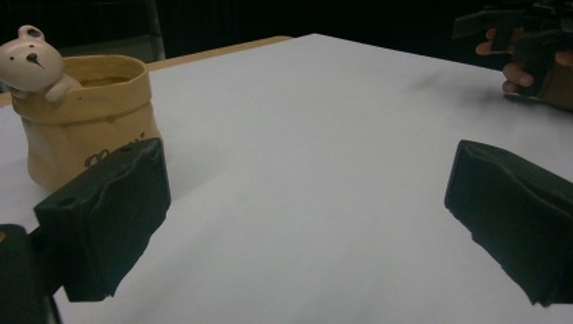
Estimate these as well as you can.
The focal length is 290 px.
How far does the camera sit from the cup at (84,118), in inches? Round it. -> 7 in from the camera.
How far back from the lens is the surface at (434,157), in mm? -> It's roughly 275 mm from the lens.
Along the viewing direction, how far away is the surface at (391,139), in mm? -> Roughly 297 mm.
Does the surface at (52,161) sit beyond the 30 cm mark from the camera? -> No
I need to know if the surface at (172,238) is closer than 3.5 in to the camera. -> No
